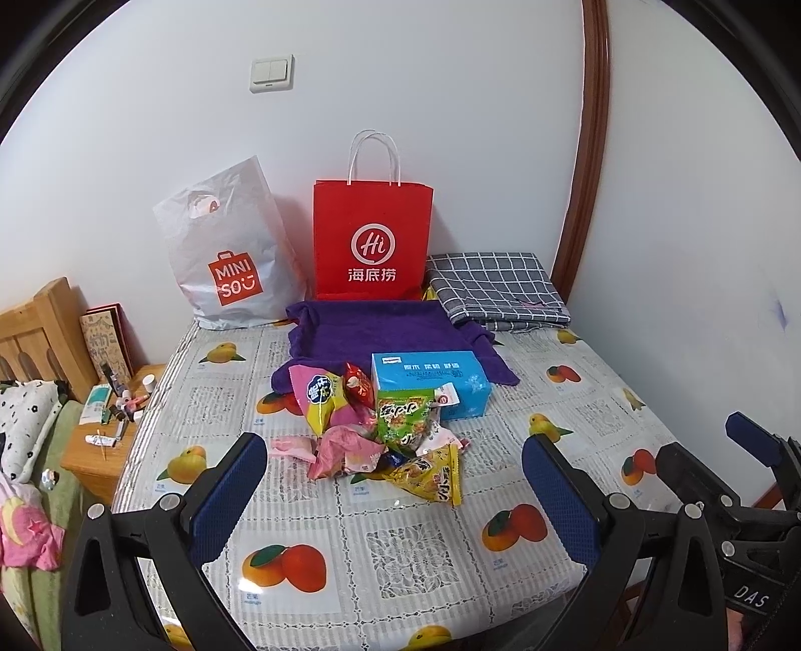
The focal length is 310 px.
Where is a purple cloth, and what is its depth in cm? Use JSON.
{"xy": [335, 333], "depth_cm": 57.1}
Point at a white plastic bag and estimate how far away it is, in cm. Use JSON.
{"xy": [238, 272], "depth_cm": 50.3}
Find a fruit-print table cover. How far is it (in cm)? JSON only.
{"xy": [357, 566], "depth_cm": 23.9}
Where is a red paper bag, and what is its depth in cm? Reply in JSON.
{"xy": [371, 227], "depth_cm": 54.4}
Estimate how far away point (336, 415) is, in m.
0.361
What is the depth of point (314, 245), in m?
0.544
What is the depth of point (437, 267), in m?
0.703
